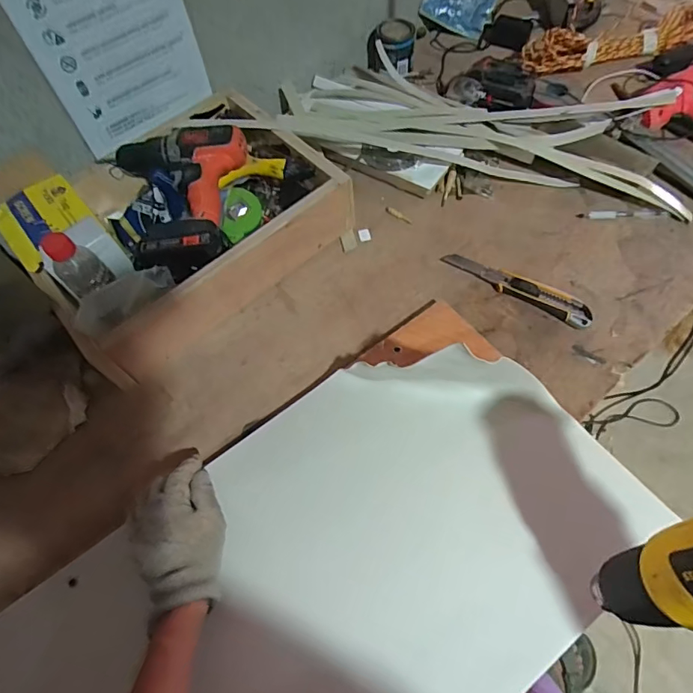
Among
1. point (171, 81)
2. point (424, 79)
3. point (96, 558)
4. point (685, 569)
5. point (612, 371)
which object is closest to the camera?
point (685, 569)

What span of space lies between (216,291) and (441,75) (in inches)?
23.32

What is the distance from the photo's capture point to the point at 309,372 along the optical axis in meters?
0.625

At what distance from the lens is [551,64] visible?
2.634 feet

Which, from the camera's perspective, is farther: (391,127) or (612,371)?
(391,127)

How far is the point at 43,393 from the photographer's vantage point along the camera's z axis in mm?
593

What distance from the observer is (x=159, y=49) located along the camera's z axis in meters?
0.634

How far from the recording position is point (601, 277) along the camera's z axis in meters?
0.647

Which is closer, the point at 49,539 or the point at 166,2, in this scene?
the point at 49,539

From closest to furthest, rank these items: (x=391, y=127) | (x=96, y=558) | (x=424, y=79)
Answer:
1. (x=96, y=558)
2. (x=391, y=127)
3. (x=424, y=79)

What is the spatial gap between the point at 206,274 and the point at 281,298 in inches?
4.87

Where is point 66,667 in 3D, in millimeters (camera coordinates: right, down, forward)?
(-274, 314, 459)

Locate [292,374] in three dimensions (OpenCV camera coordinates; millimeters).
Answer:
(-72, 37, 619)

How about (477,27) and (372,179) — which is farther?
(477,27)

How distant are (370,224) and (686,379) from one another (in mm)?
1122

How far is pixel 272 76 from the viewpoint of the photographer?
2.501 feet

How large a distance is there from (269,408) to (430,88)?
650mm

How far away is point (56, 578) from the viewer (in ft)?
1.609

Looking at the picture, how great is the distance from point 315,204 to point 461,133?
303 millimetres

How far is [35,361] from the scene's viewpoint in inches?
23.49

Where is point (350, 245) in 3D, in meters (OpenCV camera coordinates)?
(0.006, -0.152, 0.701)

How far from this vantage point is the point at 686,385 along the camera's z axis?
1307 mm

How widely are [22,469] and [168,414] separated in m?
0.180
